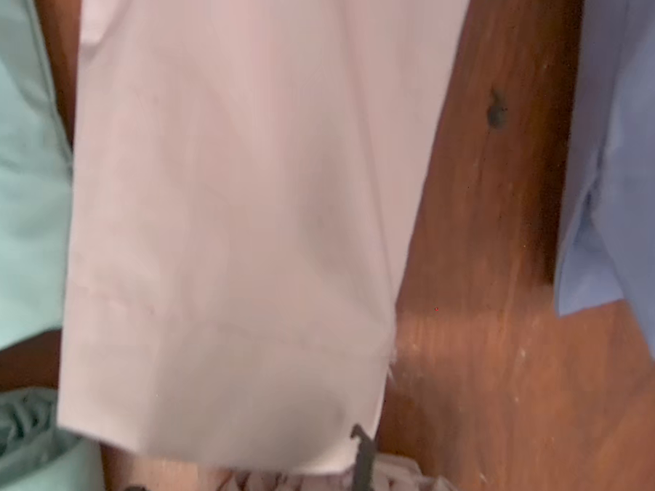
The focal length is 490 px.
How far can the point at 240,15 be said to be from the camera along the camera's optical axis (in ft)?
0.288

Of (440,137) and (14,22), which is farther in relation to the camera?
(440,137)

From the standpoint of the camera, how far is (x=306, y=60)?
0.302ft

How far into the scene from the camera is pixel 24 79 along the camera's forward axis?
0.286 ft

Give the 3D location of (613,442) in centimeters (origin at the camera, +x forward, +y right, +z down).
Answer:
(15.4, 8.0, 5.2)

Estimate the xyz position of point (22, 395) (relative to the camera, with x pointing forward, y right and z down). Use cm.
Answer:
(11.6, -7.9, 3.6)

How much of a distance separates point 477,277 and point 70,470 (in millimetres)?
107

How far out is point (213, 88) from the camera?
3.51 inches

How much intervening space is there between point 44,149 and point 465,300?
4.05 inches

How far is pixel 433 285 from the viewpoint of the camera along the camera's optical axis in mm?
126

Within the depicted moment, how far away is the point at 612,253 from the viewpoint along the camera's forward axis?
10.1 cm

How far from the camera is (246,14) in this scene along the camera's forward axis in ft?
0.288

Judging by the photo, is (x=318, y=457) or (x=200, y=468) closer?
(x=318, y=457)

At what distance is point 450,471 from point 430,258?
0.062 m

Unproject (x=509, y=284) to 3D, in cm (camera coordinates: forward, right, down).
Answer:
(13.0, 4.4, 0.9)

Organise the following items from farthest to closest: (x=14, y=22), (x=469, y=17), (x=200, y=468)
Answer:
(x=200, y=468) > (x=469, y=17) > (x=14, y=22)

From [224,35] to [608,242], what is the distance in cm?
8.0

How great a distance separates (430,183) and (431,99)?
0.022 metres

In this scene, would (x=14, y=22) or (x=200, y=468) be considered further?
(x=200, y=468)

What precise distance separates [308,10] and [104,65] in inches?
1.55

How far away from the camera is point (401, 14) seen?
0.097 meters

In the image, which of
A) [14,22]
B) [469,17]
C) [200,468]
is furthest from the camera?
[200,468]

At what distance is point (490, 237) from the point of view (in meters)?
0.124
